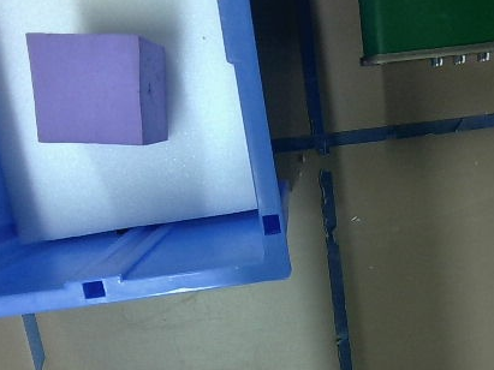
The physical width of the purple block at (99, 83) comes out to 75 mm.
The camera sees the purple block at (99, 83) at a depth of 305 mm.
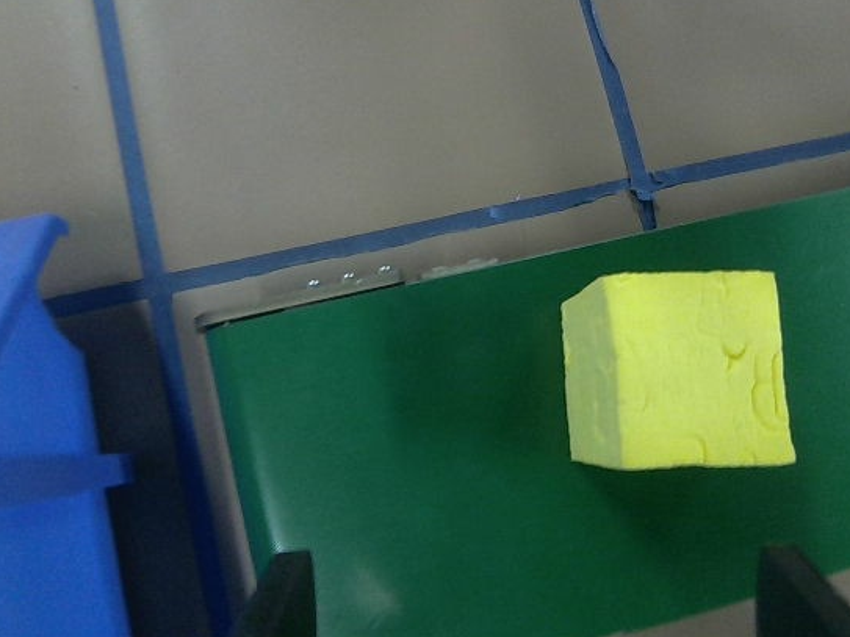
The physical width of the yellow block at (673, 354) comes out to 77 mm.
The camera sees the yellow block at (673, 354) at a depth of 222 mm.
